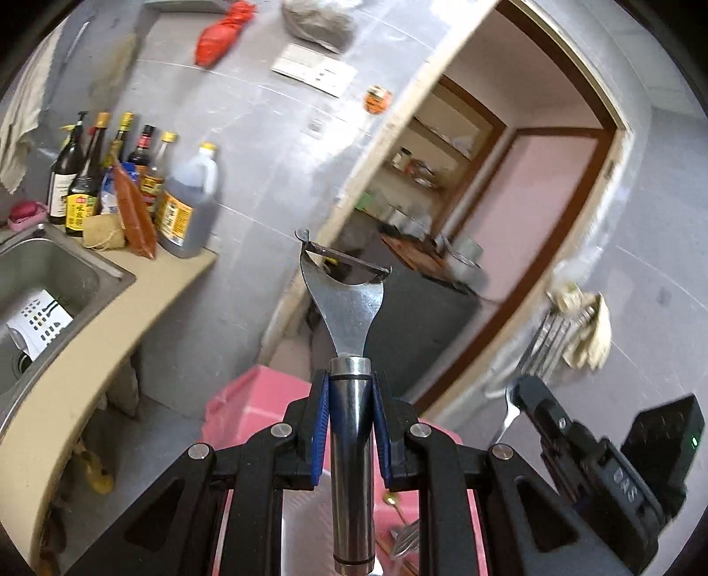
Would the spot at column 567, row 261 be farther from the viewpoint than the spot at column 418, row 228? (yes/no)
no

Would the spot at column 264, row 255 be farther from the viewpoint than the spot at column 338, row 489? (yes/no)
yes

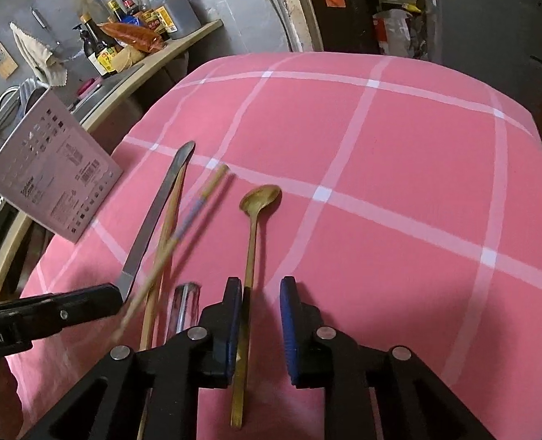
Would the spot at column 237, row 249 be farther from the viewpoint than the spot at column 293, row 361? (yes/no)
yes

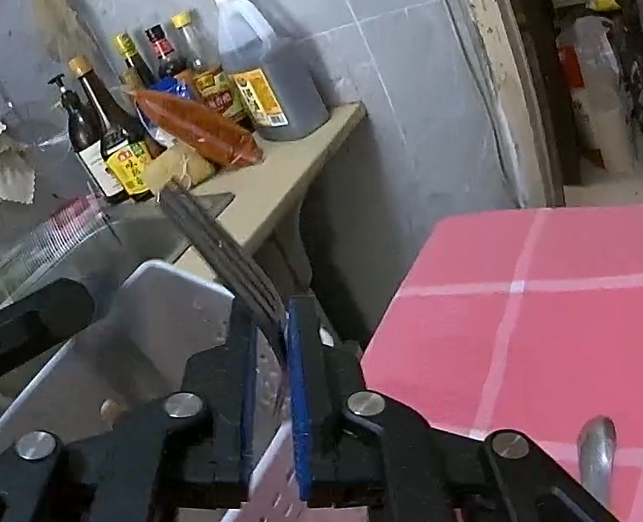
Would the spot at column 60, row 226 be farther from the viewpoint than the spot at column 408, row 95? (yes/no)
yes

